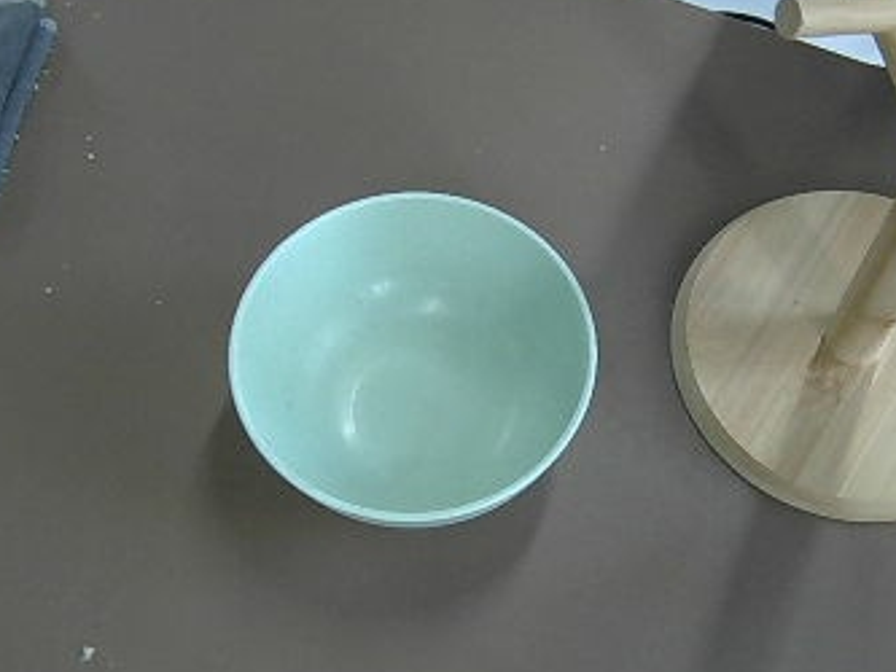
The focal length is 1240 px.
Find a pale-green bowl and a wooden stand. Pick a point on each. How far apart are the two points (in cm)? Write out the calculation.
Pale-green bowl: pixel (413, 334), depth ≈ 50.5 cm
Wooden stand: pixel (848, 337), depth ≈ 49.2 cm
Gap in the image plane ≈ 17.4 cm
Depth gap = 50.5 - 49.2 = 1.3 cm
Total distance = sqrt(gap in the image plane^2 + depth gap^2) = sqrt(17.4^2 + 1.3^2) = 17.4 cm
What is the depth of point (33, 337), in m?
0.513
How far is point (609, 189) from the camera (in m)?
0.556
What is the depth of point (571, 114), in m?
0.572
